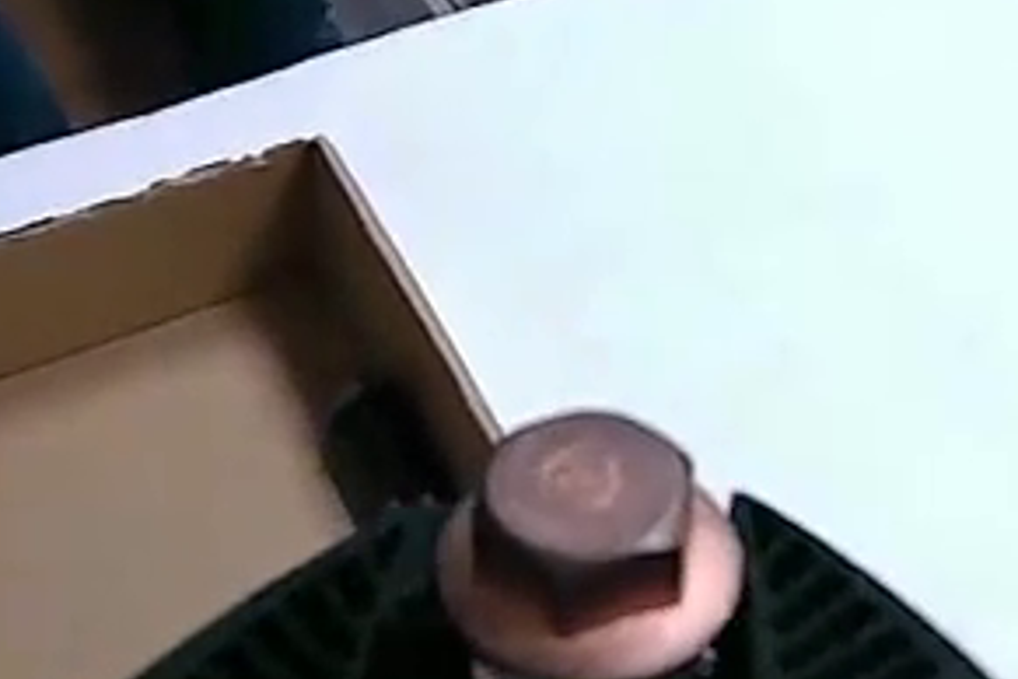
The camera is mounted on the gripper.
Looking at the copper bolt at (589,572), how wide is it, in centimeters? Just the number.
2.0

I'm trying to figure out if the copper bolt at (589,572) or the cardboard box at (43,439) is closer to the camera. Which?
copper bolt

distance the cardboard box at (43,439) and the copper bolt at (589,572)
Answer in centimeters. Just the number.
34.7

